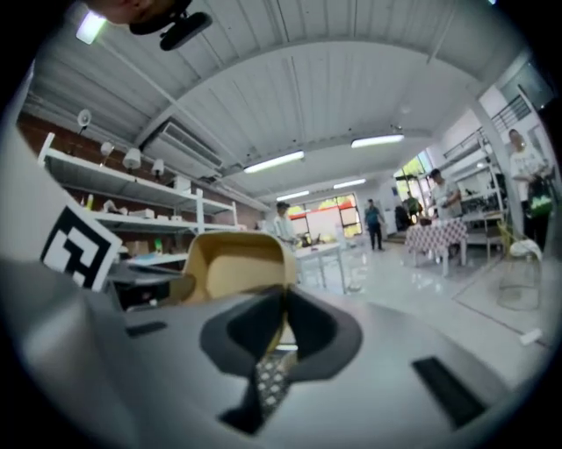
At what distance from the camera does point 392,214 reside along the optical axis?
15.648 ft

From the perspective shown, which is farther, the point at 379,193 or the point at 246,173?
the point at 379,193

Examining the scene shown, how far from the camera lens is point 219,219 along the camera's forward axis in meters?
3.097

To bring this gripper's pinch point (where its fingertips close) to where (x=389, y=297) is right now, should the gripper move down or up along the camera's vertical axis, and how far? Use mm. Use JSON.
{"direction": "down", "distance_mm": 948}

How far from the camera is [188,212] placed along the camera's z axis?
2206 millimetres

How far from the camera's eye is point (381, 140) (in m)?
1.989

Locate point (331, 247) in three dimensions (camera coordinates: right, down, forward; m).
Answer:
(0.670, 0.413, 1.842)

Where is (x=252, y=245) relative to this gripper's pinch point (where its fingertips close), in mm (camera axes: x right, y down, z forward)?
(-42, -15, 82)

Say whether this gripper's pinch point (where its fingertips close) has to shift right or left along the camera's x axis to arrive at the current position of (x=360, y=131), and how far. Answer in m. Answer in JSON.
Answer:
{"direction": "right", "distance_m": 1.589}

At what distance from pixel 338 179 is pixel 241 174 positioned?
313.9cm

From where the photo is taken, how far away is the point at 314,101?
154.1 cm

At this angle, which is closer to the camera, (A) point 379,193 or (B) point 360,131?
(B) point 360,131

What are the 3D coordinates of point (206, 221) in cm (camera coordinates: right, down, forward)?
(-175.3, 4.0, 266.4)

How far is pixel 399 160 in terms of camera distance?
341.8 centimetres

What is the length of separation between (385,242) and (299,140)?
16.232ft

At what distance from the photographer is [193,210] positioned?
89.41 inches

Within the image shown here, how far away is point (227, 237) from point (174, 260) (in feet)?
5.412

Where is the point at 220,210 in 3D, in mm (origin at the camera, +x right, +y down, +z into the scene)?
(-1365, -202, 2597)

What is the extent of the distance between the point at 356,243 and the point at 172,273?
6.024 m

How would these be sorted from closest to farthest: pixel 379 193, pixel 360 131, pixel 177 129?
1. pixel 177 129
2. pixel 360 131
3. pixel 379 193

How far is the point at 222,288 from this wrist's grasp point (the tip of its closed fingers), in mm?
126

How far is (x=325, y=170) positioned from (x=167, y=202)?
4015 mm

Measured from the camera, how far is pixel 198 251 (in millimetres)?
178

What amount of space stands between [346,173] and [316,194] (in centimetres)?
150.3

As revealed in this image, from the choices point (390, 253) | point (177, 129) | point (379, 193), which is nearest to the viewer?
point (177, 129)

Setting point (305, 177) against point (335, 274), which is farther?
point (305, 177)

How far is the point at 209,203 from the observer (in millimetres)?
2052
